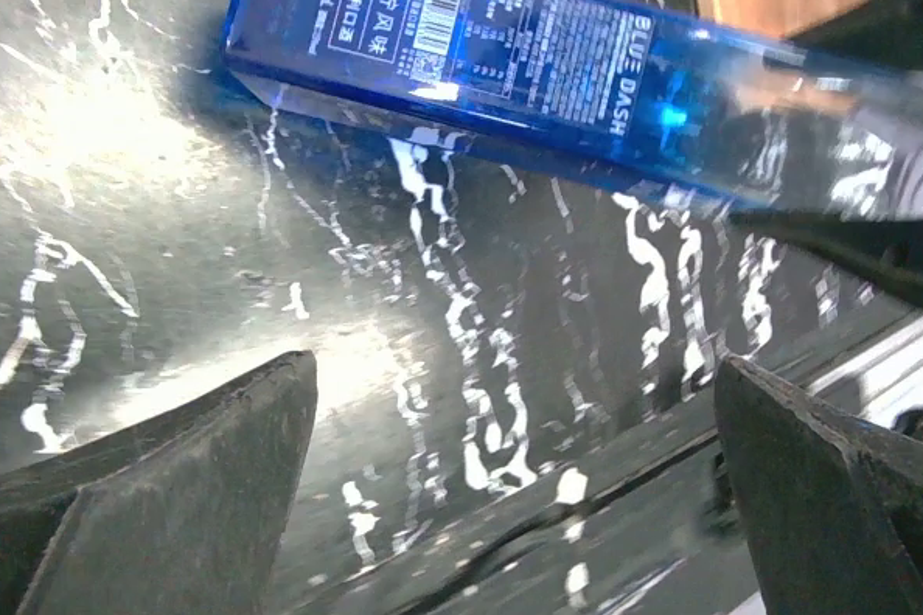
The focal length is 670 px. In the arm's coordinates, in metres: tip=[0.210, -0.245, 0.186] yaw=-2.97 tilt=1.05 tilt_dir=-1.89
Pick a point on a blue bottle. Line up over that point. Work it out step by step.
Blue bottle: at (397, 38)
Going straight down, the gripper lands at: (259, 327)
Offset right in the image ≈ 0.017 m
Offset up in the image ≈ 0.102 m
Image right, in the arm's axes = (cos(yaw), sin(yaw)) = (cos(-2.97), sin(-2.97)) = (-0.985, -0.171)
Image up, in the arm's axes = (-sin(yaw), cos(yaw)) = (0.171, -0.985)
Move = offset right * image right + offset up * image up = 0.017 * (-0.985, -0.171) + 0.102 * (0.171, -0.985) = (0.001, -0.103) m
New position = tip + move = (0.210, -0.245) + (0.001, -0.103) = (0.211, -0.348) m
Length of the move = sqrt(0.001^2 + (-0.103)^2) = 0.103 m
Lined up already (within 0.02 m)? 0.103 >= 0.02, so no
